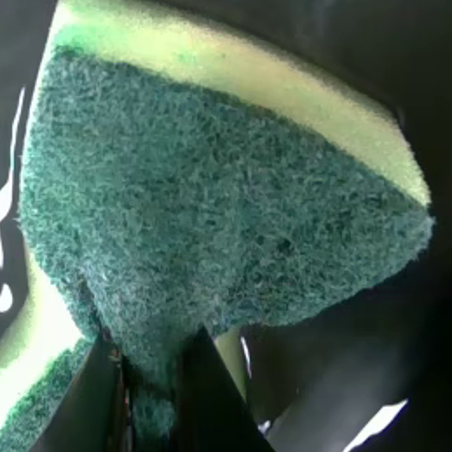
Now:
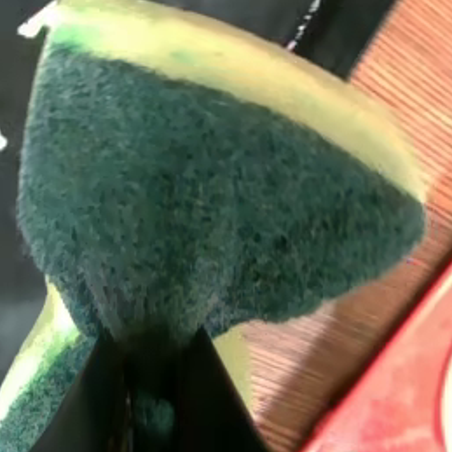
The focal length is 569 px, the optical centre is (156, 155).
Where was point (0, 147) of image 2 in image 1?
hidden
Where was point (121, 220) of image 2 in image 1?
moved
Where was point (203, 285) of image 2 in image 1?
moved
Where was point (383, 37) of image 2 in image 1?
out of view
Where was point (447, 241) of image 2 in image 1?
out of view
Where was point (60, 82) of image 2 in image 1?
moved
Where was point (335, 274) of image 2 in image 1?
on the gripper
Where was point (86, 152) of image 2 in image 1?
moved
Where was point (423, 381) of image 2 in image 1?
out of view
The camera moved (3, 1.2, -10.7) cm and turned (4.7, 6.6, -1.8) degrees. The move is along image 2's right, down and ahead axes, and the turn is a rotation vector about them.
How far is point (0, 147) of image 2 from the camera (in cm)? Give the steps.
In image 1: hidden, so can't triangulate
Estimated depth: about 20.4 cm
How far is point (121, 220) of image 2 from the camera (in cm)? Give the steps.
In image 1: it moved, so can't triangulate
Estimated depth: about 8.1 cm
